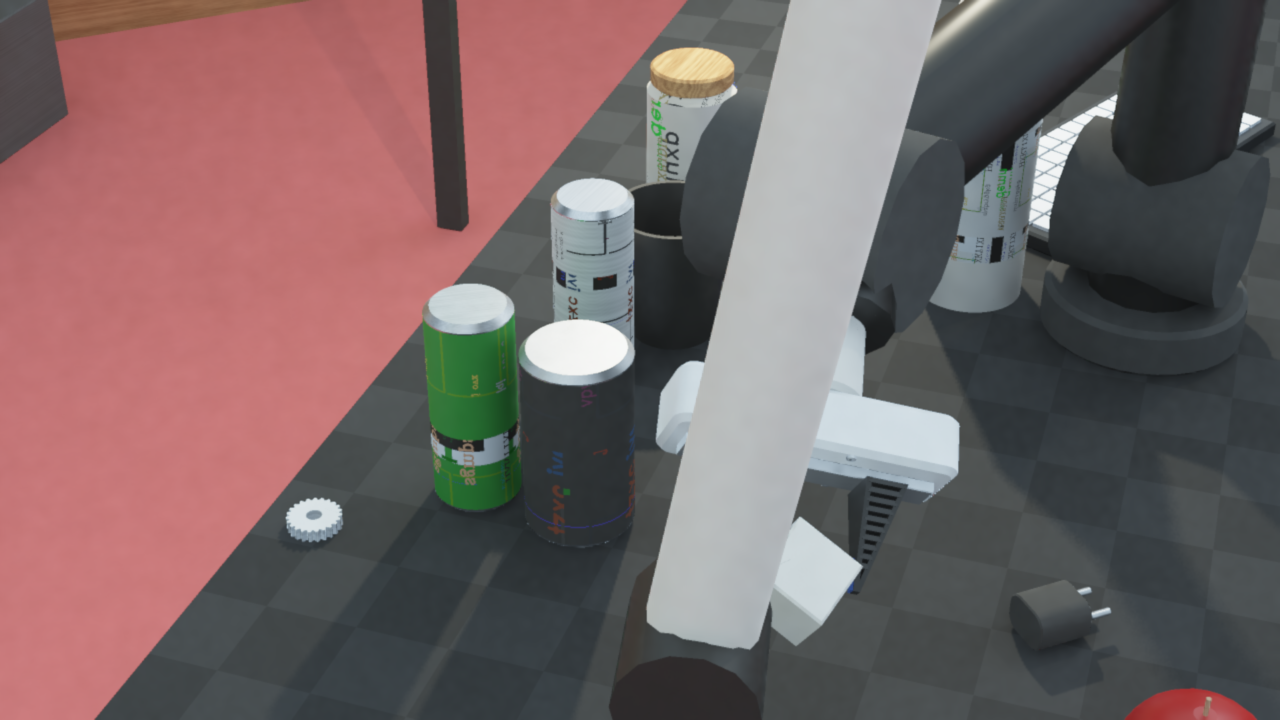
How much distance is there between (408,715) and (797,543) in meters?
0.243

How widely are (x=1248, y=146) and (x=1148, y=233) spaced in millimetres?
368

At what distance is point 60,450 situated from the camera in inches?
110.03

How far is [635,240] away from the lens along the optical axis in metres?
1.232

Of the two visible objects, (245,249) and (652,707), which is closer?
(652,707)

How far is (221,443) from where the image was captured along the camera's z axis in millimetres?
2810

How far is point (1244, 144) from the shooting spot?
1520 mm

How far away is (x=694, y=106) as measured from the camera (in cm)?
138.3

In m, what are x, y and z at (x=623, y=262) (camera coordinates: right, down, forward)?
(-0.011, -0.062, 1.193)

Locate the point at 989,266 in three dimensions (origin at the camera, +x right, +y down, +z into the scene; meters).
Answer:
(0.244, -0.065, 1.303)

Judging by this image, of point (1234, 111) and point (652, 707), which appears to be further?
point (1234, 111)

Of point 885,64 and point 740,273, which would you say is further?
point 740,273

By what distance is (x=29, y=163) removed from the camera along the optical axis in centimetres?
358.4

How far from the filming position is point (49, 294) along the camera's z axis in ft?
10.416

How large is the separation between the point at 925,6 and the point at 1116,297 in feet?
2.448

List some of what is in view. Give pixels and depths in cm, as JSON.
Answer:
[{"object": "can", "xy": [578, 432], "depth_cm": 105.0}]

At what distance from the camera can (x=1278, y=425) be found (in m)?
1.206

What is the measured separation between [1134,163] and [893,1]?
708 mm
